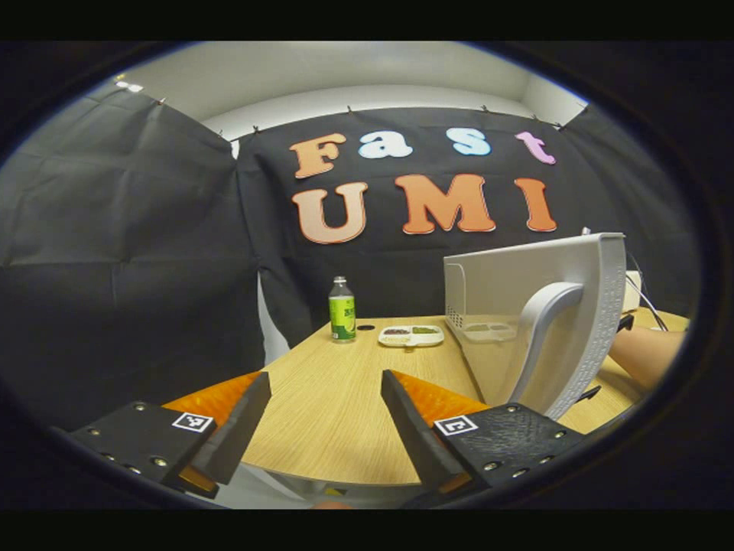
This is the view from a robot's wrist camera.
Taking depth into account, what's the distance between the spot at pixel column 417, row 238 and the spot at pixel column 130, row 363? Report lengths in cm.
106.1 centimetres.

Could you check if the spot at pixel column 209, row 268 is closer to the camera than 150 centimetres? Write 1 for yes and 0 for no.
1

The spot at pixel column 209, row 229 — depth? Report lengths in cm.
77.2 centimetres.

